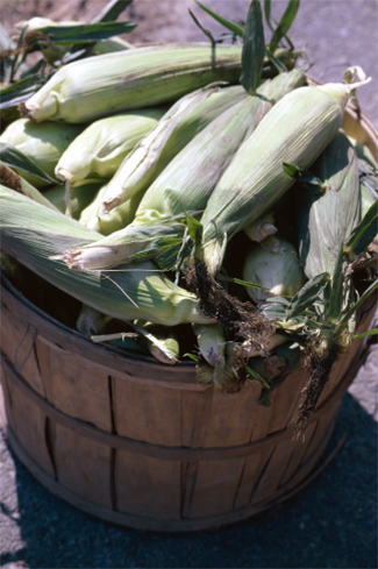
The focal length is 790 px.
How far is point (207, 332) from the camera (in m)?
0.669
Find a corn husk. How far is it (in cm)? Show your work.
Position in the image: (184, 180)
Edge pixels: (75, 269), (296, 71)
Size in pixels = sqrt((296 - 75)**2 + (269 - 71)**2) = 297 px
Physical size ~ 27.2 cm
Distance from the camera = focal length * physical size / size in pixels = 790 * 27.2 / 297 = 72.4 cm
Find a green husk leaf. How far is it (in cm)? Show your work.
Position in the image: (83, 33)
Edge pixels: (35, 37), (135, 27)
Size in pixels = sqrt((135 - 35)**2 + (37 - 27)**2) = 100 px
Physical size ~ 11.2 cm
Distance from the camera = focal length * physical size / size in pixels = 790 * 11.2 / 100 = 88.5 cm
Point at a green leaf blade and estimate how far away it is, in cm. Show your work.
Position in the image: (307, 294)
Edge pixels: (286, 319), (328, 274)
Size in pixels = sqrt((328 - 286)**2 + (319 - 274)**2) = 62 px
Physical size ~ 5.2 cm
Distance from the camera = focal length * physical size / size in pixels = 790 * 5.2 / 62 = 66.3 cm
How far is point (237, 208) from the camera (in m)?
0.703
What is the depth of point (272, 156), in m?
0.723
